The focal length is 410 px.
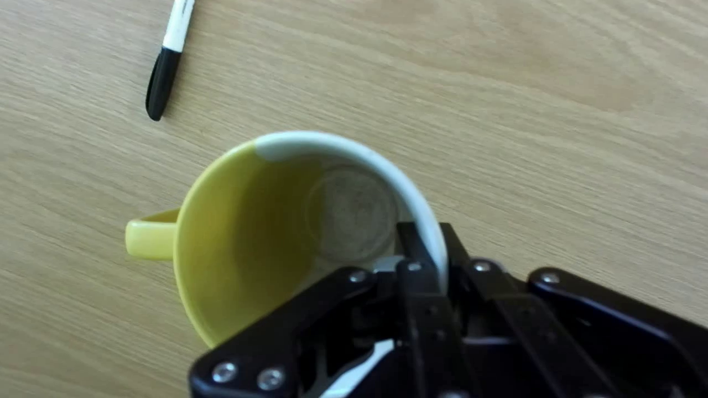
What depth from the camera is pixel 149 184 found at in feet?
1.07

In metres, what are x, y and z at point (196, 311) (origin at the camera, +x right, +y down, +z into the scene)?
(-0.060, 0.042, 0.154)

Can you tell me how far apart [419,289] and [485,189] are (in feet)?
0.69

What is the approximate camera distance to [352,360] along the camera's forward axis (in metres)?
0.12

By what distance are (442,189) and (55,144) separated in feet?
1.01

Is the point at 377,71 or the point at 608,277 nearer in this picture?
the point at 377,71

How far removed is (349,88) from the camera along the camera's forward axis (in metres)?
0.29

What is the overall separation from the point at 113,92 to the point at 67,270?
167mm

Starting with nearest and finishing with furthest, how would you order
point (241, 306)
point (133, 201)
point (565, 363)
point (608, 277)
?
point (565, 363) < point (241, 306) < point (608, 277) < point (133, 201)

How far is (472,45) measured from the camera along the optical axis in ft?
0.90

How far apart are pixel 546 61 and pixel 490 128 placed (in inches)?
2.19

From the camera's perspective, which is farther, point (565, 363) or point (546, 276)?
point (546, 276)

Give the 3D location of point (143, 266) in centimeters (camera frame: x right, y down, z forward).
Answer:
(-18.2, 5.6, 34.9)

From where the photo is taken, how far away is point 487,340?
0.318 ft

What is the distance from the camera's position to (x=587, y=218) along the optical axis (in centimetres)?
30.0

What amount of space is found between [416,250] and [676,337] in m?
0.07

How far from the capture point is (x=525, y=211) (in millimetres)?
303

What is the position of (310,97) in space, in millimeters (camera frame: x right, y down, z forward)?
(-33, -76, 294)

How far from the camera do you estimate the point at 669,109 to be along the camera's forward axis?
273 millimetres

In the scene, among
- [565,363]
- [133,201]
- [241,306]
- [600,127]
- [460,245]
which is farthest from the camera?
[133,201]

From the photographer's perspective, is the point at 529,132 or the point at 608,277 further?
the point at 608,277

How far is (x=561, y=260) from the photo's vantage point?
0.31 meters

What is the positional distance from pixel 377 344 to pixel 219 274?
0.268 ft
